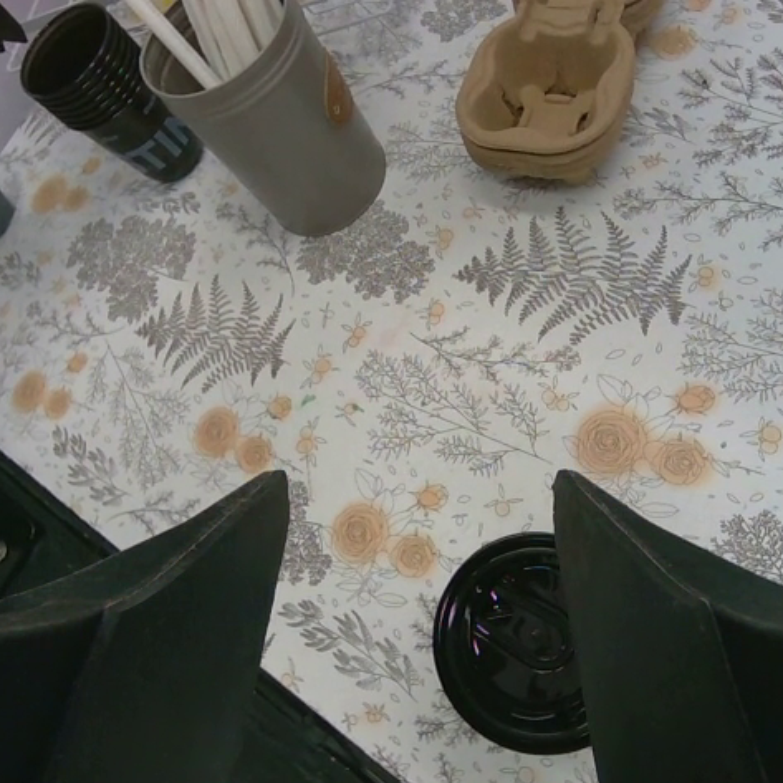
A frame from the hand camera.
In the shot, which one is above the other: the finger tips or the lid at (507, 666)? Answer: The finger tips
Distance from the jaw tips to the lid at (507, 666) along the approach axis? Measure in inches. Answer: 0.5
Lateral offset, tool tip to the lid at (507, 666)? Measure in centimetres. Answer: right: 3.7
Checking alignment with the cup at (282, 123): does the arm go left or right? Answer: left
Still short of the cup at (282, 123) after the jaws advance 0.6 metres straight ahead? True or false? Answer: False
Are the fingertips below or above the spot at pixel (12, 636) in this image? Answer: Above
